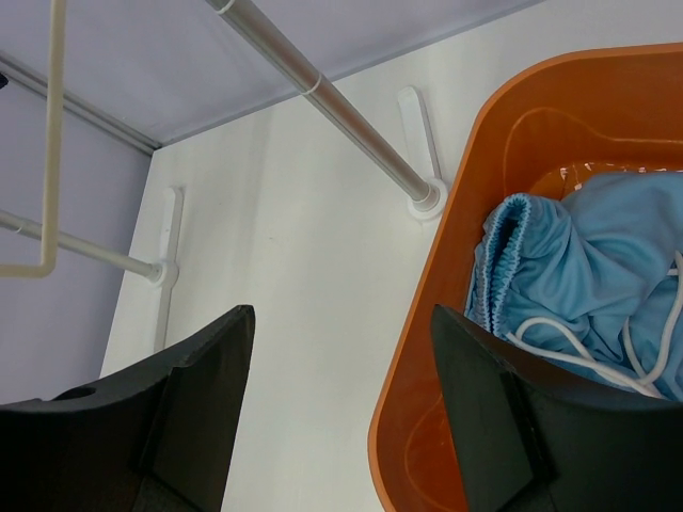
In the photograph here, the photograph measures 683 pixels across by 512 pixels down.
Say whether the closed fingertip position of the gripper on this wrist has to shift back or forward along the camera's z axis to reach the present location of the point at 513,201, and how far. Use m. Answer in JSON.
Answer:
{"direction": "forward", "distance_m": 0.185}

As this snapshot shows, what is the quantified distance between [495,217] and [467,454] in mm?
259

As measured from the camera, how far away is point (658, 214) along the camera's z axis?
0.339 meters

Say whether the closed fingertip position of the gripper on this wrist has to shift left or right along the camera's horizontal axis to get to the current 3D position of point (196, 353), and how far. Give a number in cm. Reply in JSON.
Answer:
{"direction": "left", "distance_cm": 3.3}

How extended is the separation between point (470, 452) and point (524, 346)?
0.273 metres

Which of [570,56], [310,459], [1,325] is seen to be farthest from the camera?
[1,325]

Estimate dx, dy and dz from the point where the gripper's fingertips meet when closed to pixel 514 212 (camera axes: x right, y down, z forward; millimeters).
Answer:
(144, -60, 200)

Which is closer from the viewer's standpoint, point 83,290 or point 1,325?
point 1,325

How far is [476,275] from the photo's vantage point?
0.392 meters

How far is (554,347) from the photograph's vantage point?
347 mm

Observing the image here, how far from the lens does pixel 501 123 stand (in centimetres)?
36.3

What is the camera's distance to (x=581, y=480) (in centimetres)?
6.0

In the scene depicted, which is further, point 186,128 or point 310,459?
point 186,128

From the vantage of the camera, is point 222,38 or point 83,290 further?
point 83,290

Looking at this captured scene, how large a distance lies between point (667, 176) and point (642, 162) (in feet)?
0.190

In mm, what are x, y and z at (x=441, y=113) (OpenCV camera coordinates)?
(131, -202, 572)

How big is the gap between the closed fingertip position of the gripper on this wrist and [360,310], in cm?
39.7

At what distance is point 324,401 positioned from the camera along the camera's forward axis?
1.737 ft

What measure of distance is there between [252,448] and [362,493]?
17.5cm

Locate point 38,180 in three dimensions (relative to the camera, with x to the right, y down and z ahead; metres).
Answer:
(-0.581, -0.151, 0.782)

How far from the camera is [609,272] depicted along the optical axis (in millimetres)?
328

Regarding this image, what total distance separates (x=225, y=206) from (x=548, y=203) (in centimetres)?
56.2

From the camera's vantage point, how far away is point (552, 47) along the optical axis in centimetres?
51.4

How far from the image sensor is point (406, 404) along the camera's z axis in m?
0.339

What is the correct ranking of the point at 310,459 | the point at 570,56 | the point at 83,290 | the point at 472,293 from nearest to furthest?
the point at 570,56 < the point at 472,293 < the point at 310,459 < the point at 83,290

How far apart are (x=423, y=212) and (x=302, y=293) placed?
211 mm

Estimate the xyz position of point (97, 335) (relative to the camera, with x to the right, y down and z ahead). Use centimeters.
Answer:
(-50.8, 15.3, 84.8)
